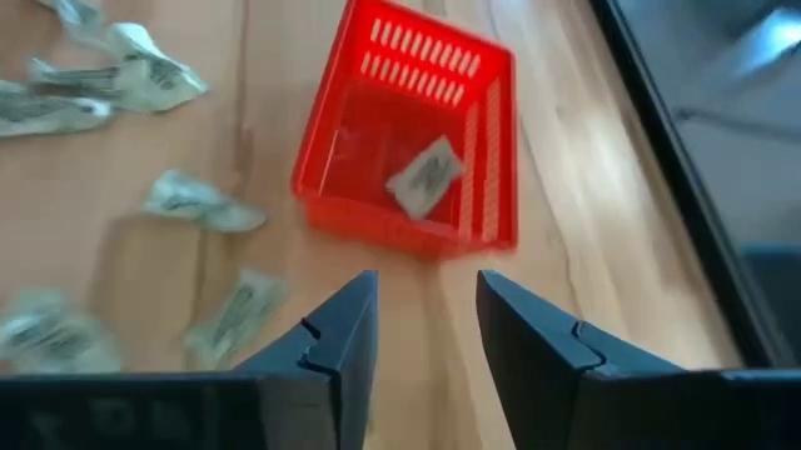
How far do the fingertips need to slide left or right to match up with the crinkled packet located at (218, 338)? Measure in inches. Left: 3.8 in
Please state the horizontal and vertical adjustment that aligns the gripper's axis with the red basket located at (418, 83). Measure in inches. Right: 0.1 in, up: 1.9 in
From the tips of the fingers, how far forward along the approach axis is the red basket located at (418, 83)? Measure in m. 0.212 m
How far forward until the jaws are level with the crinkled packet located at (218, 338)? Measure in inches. 2.5 in
